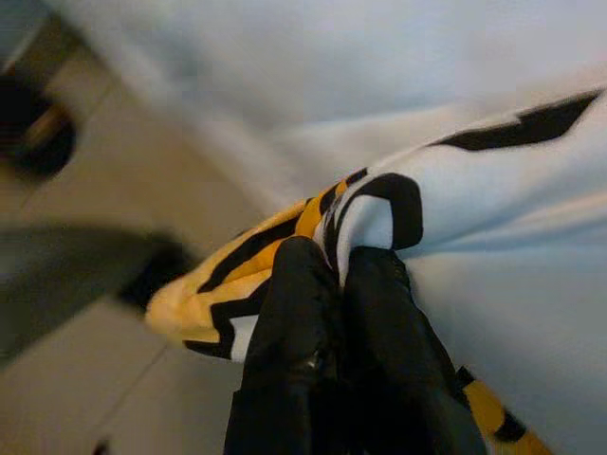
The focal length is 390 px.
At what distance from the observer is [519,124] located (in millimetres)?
77

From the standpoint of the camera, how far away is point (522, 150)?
7.5cm

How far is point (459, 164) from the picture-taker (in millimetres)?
76

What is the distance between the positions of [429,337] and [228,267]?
86 mm

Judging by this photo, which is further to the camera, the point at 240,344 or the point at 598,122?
the point at 240,344

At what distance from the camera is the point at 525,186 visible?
2.94 inches

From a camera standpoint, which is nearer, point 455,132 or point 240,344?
point 455,132

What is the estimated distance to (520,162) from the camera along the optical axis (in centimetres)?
7.4

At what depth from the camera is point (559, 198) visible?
0.07m

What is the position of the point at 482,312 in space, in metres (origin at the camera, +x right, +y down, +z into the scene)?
(0.039, 0.019, 0.083)

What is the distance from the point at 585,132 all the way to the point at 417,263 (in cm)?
4.1

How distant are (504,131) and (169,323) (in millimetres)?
123

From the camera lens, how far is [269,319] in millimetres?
65

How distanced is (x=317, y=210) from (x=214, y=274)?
0.05 m

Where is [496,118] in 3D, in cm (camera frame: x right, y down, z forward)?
(4.1, -2.2, 8.0)

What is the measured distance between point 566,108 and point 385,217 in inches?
1.59

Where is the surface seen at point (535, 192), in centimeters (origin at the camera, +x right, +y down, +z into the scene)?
(4.6, -0.6, 7.5)

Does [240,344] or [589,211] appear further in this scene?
[240,344]

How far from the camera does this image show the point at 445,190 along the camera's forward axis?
0.07 m

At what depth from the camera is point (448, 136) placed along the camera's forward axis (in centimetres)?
8.6
